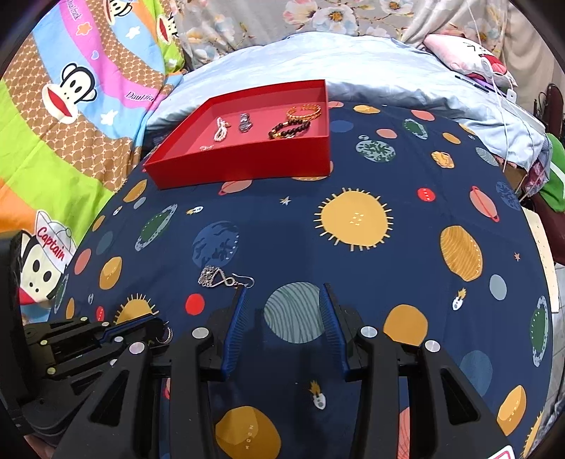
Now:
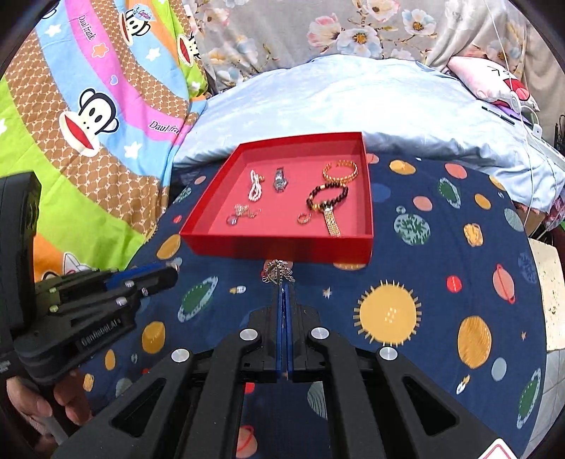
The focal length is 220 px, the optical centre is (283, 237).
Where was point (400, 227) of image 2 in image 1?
[363, 149]
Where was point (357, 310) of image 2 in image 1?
[319, 214]
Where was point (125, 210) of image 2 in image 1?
[98, 169]
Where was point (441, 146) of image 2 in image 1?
[407, 95]
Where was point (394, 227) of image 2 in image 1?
[356, 149]
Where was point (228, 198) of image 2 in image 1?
[195, 143]
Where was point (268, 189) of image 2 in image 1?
[233, 131]
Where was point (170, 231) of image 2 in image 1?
[138, 179]
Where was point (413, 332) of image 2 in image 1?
[386, 236]
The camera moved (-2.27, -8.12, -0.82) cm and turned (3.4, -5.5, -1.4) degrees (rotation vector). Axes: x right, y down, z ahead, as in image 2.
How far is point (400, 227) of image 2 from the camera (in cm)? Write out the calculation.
In image 1: (363, 149)
Lens distortion: too large to triangulate
Depth by eye ≈ 25.2 cm
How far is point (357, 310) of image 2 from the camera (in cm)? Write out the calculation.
In image 1: (319, 214)
Lens distortion: too large to triangulate
Depth by eye ≈ 20.4 cm
